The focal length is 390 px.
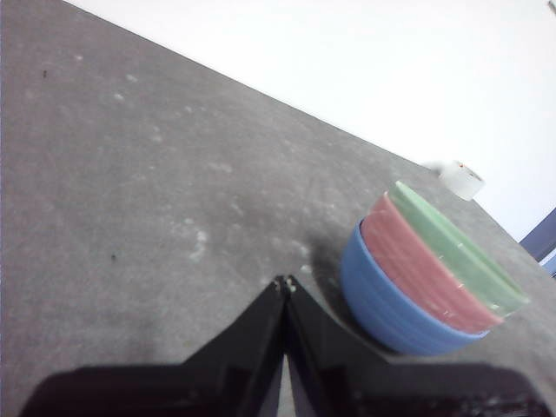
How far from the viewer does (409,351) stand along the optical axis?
0.34 m

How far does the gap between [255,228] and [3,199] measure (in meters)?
0.22

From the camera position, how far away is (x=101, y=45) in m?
0.56

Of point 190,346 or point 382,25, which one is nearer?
point 190,346

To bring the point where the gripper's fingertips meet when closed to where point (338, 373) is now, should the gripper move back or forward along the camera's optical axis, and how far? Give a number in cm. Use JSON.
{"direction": "back", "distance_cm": 7.2}

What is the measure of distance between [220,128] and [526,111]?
88.8cm

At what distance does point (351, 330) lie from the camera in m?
0.36

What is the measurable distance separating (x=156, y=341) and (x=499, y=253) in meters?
0.80

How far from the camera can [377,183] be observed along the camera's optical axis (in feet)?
2.51

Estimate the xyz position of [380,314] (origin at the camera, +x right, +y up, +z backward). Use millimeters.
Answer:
(79, -86, -324)

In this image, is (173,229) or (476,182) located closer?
(173,229)

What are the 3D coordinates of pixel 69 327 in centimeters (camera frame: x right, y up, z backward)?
(-12.4, -6.8, -22.8)

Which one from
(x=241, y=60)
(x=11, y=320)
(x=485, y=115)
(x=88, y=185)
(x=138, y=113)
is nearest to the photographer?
(x=11, y=320)

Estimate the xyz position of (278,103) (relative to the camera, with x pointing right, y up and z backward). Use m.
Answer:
(-0.013, 0.220, -0.822)

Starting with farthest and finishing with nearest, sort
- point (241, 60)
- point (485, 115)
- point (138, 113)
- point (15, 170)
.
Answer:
point (485, 115) > point (241, 60) > point (138, 113) > point (15, 170)

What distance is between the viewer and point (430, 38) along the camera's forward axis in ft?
2.74

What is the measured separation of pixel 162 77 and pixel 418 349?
508 millimetres

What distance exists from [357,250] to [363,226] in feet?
0.10

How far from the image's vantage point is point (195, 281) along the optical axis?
0.999 feet

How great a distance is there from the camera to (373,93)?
88.7 cm

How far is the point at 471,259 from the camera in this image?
287mm

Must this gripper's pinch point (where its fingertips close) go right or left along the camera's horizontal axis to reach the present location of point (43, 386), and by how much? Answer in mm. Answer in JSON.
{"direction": "left", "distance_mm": 33}

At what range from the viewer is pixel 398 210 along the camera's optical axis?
0.33 meters

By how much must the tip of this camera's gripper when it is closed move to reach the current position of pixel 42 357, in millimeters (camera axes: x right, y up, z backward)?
(-127, -51, -75)

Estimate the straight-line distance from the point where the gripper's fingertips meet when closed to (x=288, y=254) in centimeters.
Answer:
27.4

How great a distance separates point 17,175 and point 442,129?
95.0 cm

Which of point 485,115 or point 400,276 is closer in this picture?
point 400,276
